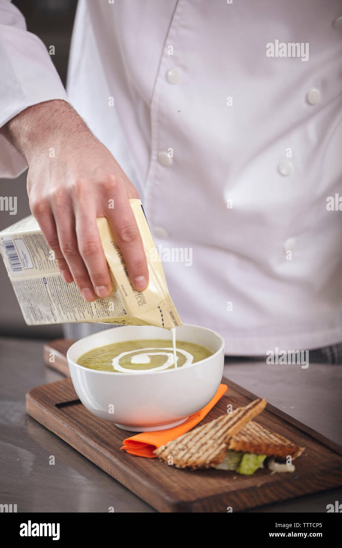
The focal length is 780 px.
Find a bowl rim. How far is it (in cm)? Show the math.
Location: (147, 370)
Endpoints: (68, 365), (223, 348)
Apparent size = √((223 − 68)² + (365 − 348)²) = 156 px
Real size ≈ 14.9 cm
Distance from the camera = focal length × real size ÷ apparent size = 780 × 14.9 ÷ 156 = 74.5 cm
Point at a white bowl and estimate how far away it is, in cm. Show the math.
Location: (149, 386)
Endpoints: (74, 387), (221, 373)
Apparent size = √((221 − 74)² + (387 − 373)²) = 148 px
Real size ≈ 14.4 cm
Distance from the camera = focal length × real size ÷ apparent size = 780 × 14.4 ÷ 148 = 75.9 cm
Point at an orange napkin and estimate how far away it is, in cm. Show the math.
Location: (168, 434)
Endpoints: (130, 453), (226, 387)
Apparent size = √((226 − 130)² + (453 − 387)²) = 116 px
Real size ≈ 11.5 cm
Distance from the camera = focal length × real size ÷ apparent size = 780 × 11.5 ÷ 116 = 77.3 cm
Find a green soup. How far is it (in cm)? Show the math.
Location: (142, 355)
Endpoints: (77, 360), (211, 351)
Apparent size = √((211 − 77)² + (360 − 351)²) = 134 px
Real size ≈ 14.4 cm
Distance from the camera = focal length × real size ÷ apparent size = 780 × 14.4 ÷ 134 = 83.8 cm
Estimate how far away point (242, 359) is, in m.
1.048
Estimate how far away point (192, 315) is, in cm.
109.0
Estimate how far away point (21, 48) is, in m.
0.876
